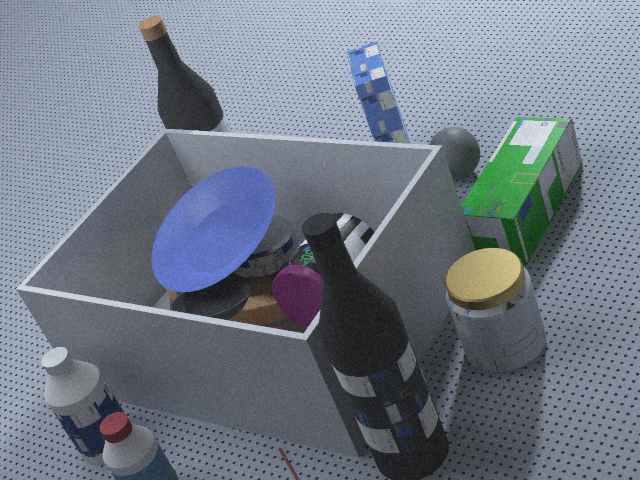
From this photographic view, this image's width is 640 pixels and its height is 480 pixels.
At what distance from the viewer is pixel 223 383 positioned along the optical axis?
1291 mm

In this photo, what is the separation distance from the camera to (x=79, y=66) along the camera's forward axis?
2.19 metres

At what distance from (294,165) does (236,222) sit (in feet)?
0.35

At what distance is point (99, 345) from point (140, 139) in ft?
2.00

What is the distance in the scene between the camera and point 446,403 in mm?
1275

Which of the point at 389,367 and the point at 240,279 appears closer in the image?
the point at 389,367

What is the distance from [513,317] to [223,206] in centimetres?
39.4

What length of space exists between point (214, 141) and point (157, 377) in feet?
1.04

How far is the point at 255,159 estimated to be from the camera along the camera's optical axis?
4.909ft

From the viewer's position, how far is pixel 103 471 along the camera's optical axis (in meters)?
1.36

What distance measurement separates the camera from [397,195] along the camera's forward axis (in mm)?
1411

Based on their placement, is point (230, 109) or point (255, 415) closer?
point (255, 415)

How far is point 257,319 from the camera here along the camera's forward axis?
1373mm

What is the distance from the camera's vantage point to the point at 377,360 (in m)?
1.11

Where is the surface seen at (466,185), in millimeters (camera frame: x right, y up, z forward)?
(184, 69, 1554)

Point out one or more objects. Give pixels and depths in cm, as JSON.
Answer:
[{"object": "plate", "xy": [213, 229], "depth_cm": 143.7}]

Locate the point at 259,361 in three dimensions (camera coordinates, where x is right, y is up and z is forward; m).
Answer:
(-0.060, -0.120, 1.225)
